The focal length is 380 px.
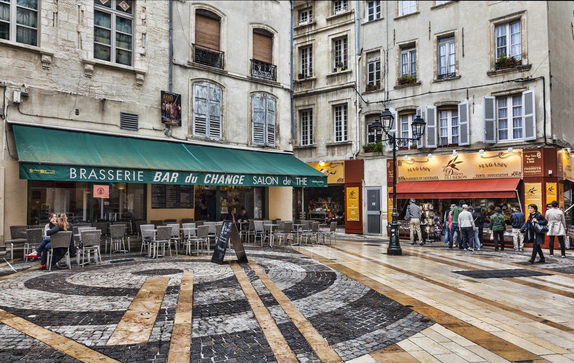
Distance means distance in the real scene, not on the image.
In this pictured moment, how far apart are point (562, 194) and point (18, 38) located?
60.3 feet

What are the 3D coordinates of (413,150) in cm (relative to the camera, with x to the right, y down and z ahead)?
(575, -142, 1742)

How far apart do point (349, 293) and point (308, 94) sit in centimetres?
1535

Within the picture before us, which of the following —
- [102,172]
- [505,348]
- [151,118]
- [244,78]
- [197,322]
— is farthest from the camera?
[244,78]

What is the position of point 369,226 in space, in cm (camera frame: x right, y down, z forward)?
(401, 217, 1864)

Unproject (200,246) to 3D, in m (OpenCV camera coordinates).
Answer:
(-2.86, 2.15, 12.68)

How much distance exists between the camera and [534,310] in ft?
18.2

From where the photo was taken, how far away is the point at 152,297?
19.6 ft

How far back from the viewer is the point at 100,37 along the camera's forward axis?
11688 mm

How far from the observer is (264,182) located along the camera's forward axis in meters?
12.9

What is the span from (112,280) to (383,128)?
849cm

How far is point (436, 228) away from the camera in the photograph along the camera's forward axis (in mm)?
16141

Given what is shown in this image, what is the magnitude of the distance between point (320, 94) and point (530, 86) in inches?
368

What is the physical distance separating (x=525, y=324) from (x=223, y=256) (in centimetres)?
618

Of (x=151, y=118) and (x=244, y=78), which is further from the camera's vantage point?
(x=244, y=78)

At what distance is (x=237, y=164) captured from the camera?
513 inches

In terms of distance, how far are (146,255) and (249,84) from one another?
771 centimetres

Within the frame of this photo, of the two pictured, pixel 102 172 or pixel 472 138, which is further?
pixel 472 138

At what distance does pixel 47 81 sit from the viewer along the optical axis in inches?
415

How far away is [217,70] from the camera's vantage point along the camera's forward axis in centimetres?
1398

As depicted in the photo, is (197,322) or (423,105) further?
(423,105)

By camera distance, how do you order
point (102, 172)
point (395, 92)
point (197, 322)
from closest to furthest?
point (197, 322) < point (102, 172) < point (395, 92)

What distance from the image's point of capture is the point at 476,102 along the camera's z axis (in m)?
15.7
